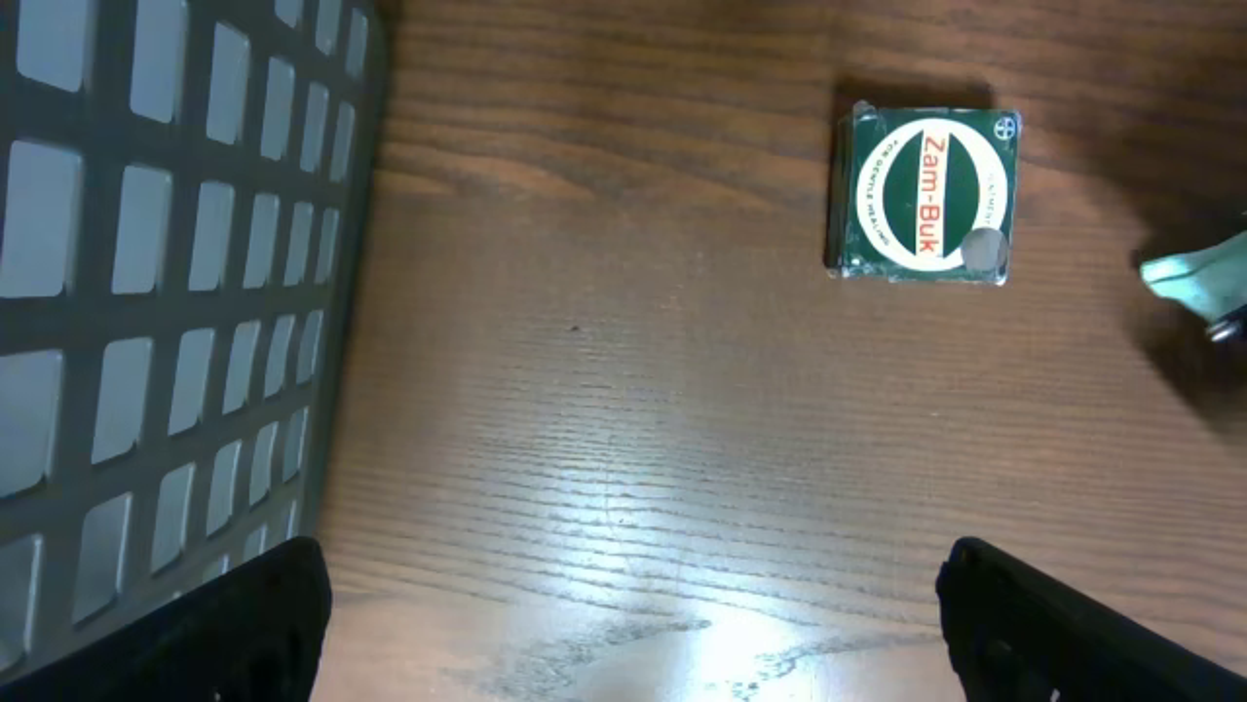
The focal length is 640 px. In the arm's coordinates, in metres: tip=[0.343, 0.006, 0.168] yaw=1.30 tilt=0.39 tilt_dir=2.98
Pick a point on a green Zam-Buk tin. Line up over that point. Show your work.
Green Zam-Buk tin: at (924, 174)
Going straight down, the gripper lands at: (644, 402)
Offset right in the picture ~ 0.102 m
Offset up in the picture ~ 0.091 m
Picture right, in the arm's axes = (cos(yaw), sin(yaw)) = (cos(1.30), sin(1.30)) = (0.267, 0.964)
Picture up, in the arm's axes = (-sin(yaw), cos(yaw)) = (-0.964, 0.267)
Move = offset right * picture right + offset up * picture up = 0.102 * (0.267, 0.964) + 0.091 * (-0.964, 0.267) = (-0.060, 0.123) m
Target = tip + move = (0.343, 0.006) + (-0.060, 0.123) = (0.283, 0.129) m
Distance to move = sqrt((-0.060)**2 + 0.123**2) = 0.137 m
Already lined up (within 0.02 m)? 0.137 >= 0.02, so no
